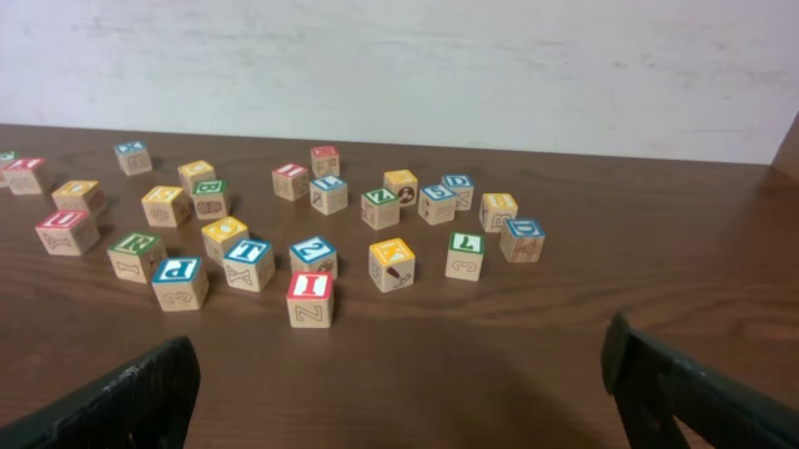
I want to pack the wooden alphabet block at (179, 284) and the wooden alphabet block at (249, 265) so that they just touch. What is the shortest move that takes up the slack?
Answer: ~1.3 cm
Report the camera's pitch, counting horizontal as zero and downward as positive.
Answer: ~34°
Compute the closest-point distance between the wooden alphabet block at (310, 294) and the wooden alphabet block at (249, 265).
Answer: ~3.6 cm
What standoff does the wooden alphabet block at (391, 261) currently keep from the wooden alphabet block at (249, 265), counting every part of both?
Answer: ~8.0 cm
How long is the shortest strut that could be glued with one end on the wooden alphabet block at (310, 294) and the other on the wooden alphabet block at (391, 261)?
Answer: ~4.1 cm
